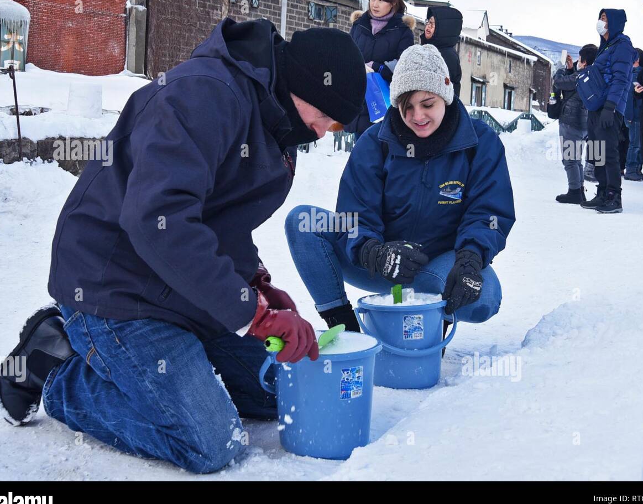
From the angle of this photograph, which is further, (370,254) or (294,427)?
(370,254)

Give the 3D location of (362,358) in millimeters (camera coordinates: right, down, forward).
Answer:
(123, 315, 2112)

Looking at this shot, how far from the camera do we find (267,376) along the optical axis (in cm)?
257

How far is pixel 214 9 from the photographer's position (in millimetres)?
15782

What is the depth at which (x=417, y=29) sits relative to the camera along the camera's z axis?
20681 millimetres

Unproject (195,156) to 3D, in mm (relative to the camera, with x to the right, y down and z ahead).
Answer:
(-308, -235, 1758)

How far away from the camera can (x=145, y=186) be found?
1.72 metres

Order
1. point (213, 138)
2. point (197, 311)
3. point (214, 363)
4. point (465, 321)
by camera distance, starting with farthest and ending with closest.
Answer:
point (465, 321), point (214, 363), point (197, 311), point (213, 138)

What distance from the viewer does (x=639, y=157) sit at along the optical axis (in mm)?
10900

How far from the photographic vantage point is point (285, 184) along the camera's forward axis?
7.15 ft

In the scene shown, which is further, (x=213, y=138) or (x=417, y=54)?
(x=417, y=54)

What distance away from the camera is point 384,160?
3045mm

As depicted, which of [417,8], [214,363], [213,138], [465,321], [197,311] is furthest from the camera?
[417,8]

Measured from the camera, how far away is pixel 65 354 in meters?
2.25

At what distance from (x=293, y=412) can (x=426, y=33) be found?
15.3 feet

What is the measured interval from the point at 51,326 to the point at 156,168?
0.84m

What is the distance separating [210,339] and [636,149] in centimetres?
1004

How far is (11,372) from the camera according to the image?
229 centimetres

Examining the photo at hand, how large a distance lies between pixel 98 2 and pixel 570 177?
1059 cm

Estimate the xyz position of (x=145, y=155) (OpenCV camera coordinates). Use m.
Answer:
(-0.43, -0.23, 1.73)

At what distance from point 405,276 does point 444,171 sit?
531 mm

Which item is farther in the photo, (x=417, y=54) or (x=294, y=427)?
(x=417, y=54)
